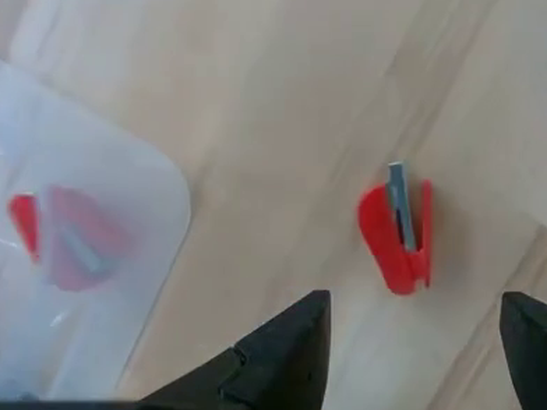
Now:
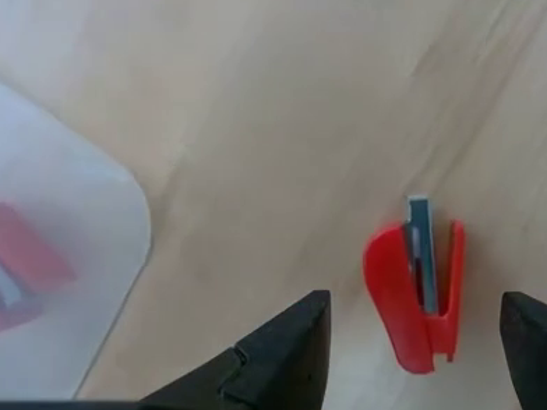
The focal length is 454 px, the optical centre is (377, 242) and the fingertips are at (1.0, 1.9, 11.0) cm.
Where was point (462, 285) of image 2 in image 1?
[432, 227]
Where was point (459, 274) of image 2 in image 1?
[429, 219]
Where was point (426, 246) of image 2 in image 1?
[403, 199]
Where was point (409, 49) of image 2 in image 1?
[382, 53]
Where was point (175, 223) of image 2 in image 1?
[208, 199]
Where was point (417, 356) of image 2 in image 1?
[402, 282]
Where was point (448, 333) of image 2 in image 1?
[424, 264]
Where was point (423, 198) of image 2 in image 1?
[398, 163]
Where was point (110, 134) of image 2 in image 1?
[155, 131]
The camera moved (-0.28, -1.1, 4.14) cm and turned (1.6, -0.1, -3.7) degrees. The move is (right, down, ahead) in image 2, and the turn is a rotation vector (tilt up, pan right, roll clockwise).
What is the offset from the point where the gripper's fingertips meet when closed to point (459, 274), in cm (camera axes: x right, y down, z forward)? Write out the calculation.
In image 1: (429, 219)
Lens distortion: small
With the camera's turn undone = (429, 219) rotated by (-1.6, 0.1, 3.7) degrees = (431, 235)
Disparity in y = 235 − 274 = -39 px
Pixels from centre = 235 − 242 = -7 px
Depth = (focal length × move down − pixels from centre × move ahead) / disparity = (454 × (-1.1) − (-7) × 4.14) / (-39) = (-499.4 − (-28.98)) / (-39) = -470.42 / (-39) = 12.1 cm
Right of the camera = (x − centre x) × depth / focal length = (459 − 377) × 12.1 / 454 = 2.2 cm
Down from the camera = (y − centre y) × depth / focal length = (274 − 242) × 12.1 / 454 = 0.9 cm
Offset = (right, down, depth) − fingertips = (2.2, 0.9, 12.1) − (1.0, 1.9, 11.0) = (1.2, -1.0, 1.1) cm
Between the fingers? maybe
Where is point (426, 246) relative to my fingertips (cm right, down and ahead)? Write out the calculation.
In image 1: (403, 199)
Lens distortion: small
With the camera's turn undone = (403, 199) rotated by (-1.6, 0.1, 3.7) degrees = (406, 214)
Disparity in y = 214 − 246 = -32 px
Pixels from centre = 214 − 242 = -28 px
Depth = (focal length × move down − pixels from centre × move ahead) / disparity = (454 × (-1.1) − (-28) × 4.14) / (-32) = (-499.4 − (-115.92)) / (-32) = -383.48 / (-32) = 12.0 cm
Right of the camera = (x − centre x) × depth / focal length = (426 − 377) × 12.0 / 454 = 1.3 cm
Down from the camera = (y − centre y) × depth / focal length = (246 − 242) × 12.0 / 454 = 0.1 cm
Offset = (right, down, depth) − fingertips = (1.3, 0.1, 12.0) − (1.0, 1.9, 11.0) = (0.3, -1.8, 1.0) cm
Between the fingers? no
